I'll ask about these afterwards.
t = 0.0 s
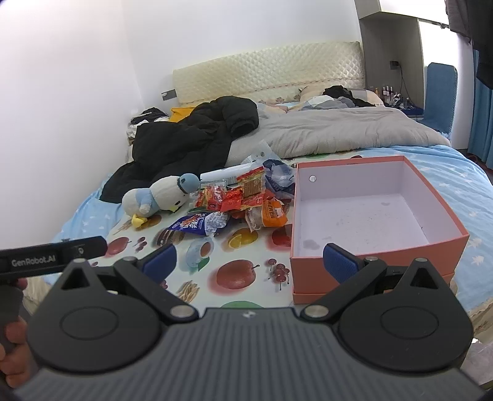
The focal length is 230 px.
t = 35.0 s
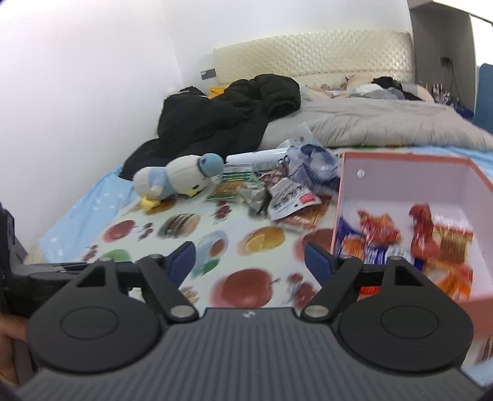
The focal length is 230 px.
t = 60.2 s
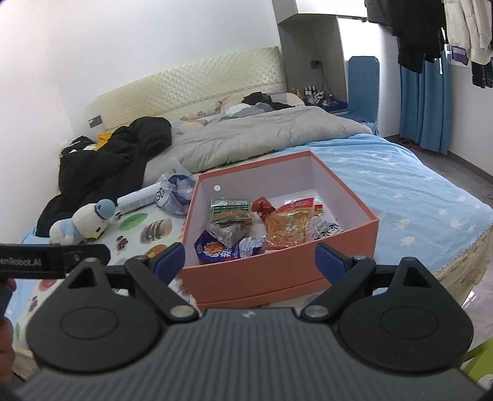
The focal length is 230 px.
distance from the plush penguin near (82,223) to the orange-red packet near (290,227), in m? 0.600
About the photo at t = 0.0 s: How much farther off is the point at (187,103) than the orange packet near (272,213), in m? 1.492
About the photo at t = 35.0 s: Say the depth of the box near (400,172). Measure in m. 0.393
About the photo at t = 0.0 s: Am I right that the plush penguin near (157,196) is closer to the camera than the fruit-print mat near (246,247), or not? nope
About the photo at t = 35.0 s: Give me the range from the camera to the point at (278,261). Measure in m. 0.375
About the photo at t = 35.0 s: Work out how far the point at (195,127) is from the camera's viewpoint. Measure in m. 0.771
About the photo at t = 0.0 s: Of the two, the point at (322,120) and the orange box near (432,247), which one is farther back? point at (322,120)
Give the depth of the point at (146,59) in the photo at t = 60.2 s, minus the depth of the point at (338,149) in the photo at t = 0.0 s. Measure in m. 0.873
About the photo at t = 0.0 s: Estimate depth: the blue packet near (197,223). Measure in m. 0.581
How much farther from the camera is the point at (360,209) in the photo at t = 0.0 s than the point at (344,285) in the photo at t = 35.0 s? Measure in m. 0.468
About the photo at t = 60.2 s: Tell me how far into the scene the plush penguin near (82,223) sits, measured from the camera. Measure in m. 0.550
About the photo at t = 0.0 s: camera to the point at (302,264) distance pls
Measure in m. 0.300
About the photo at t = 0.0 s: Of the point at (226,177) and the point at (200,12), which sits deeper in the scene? point at (200,12)
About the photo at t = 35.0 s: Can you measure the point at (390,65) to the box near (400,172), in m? 1.637
